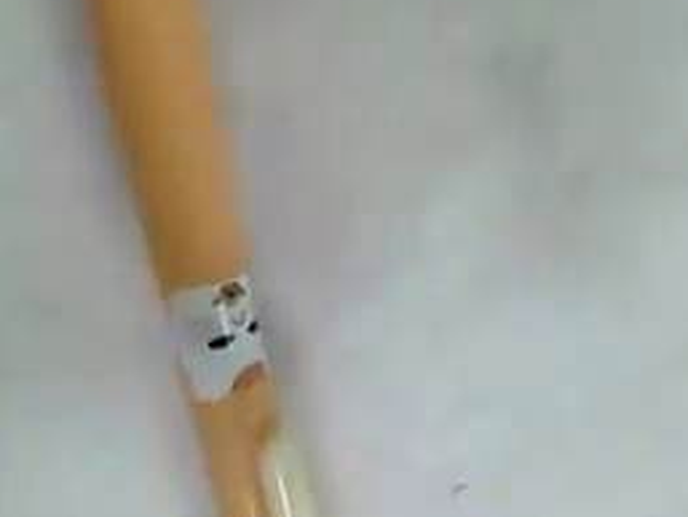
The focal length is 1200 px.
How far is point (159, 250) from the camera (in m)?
0.143
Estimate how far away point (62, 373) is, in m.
0.147
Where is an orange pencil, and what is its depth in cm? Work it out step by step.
Location: (156, 95)
Edge pixels: (127, 162), (223, 138)
Span in pixels = sqrt((223 - 127)^2 + (162 - 138)^2) = 99 px
Real span: about 1.1 cm
Depth = focal length * real span / span in pixels = 1200 * 1.1 / 99 = 13.3 cm
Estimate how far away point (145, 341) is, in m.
0.148
